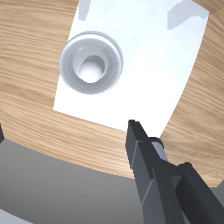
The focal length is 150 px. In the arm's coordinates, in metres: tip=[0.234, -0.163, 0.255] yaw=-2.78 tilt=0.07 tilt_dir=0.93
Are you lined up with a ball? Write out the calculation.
Ball: at (90, 71)
Where the gripper would land: (91, 73)
Offset right in the picture: about -0.001 m
Offset up in the picture: about 0.005 m
Picture right, in the arm's axes = (cos(yaw), sin(yaw)) = (cos(-2.78), sin(-2.78)) = (-0.935, -0.354)
Picture up, in the arm's axes = (-sin(yaw), cos(yaw)) = (0.354, -0.935)
Move = offset right * picture right + offset up * picture up = -0.001 * (-0.935, -0.354) + 0.005 * (0.354, -0.935) = (0.003, -0.004) m
Target = tip + move = (0.234, -0.163) + (0.003, -0.004) = (0.237, -0.167) m
Length of the move = sqrt(0.003^2 + (-0.004)^2) = 0.005 m
Lined up (within 0.02 m)? 0.005 < 0.02, so yes
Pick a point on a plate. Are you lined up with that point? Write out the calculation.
Plate: at (86, 52)
Where the gripper would land: (91, 73)
Offset right in the picture: about -0.020 m
Offset up in the picture: about 0.046 m
Picture right, in the arm's axes = (cos(yaw), sin(yaw)) = (cos(-2.78), sin(-2.78)) = (-0.935, -0.354)
Picture up, in the arm's axes = (-sin(yaw), cos(yaw)) = (0.354, -0.935)
Move = offset right * picture right + offset up * picture up = -0.020 * (-0.935, -0.354) + 0.046 * (0.354, -0.935) = (0.035, -0.036) m
Target = tip + move = (0.234, -0.163) + (0.035, -0.036) = (0.269, -0.199) m
Length of the move = sqrt(0.035^2 + (-0.036)^2) = 0.050 m
Lined up (within 0.02 m)? 0.050 >= 0.02, so no
